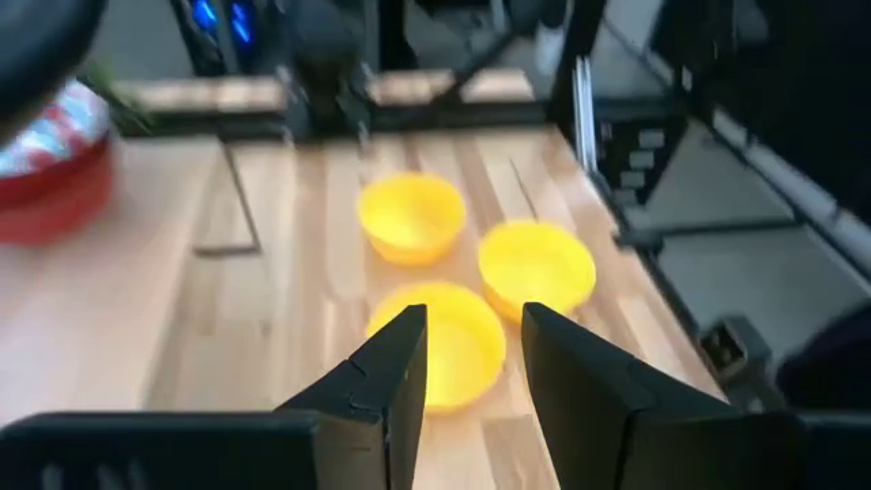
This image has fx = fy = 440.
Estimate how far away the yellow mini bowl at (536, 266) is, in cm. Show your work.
True span ≈ 11.4 cm
Opposite edges: (483, 277), (592, 258)
Span in pixels = √((592 - 483)² + (277 - 258)²) = 111 px
Distance from the camera = focal length · true span / span in pixels = 440 · 11.4 / 111 = 45.2 cm
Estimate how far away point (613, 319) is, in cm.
46.1
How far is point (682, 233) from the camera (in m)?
1.802
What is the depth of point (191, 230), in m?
0.315
